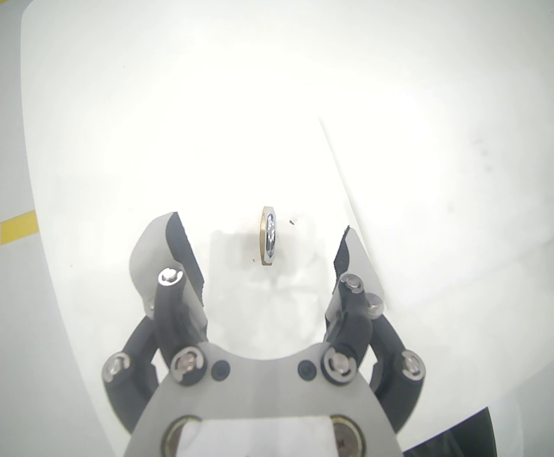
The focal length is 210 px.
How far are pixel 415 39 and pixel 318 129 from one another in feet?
0.53

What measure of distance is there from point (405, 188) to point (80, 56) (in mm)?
358

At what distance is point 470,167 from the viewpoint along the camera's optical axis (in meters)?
0.20

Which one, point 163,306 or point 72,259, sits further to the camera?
point 72,259

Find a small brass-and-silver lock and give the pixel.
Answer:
[268,235]

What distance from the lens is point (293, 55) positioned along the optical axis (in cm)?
20.0

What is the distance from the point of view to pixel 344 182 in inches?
7.57

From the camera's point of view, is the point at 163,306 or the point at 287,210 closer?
the point at 163,306

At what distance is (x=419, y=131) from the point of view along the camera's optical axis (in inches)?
7.76

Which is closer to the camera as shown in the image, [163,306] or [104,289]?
[163,306]

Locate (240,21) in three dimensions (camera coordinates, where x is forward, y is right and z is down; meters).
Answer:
(0.202, -0.029, -0.215)

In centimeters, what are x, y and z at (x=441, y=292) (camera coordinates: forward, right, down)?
(19.0, 16.6, 6.1)

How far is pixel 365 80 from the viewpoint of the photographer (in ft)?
0.66

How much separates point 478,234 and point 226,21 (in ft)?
1.10

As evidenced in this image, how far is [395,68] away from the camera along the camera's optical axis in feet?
0.66

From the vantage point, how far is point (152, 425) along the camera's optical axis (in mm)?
51

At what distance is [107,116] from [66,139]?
4.7 centimetres

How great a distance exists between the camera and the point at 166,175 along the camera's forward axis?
18.8cm
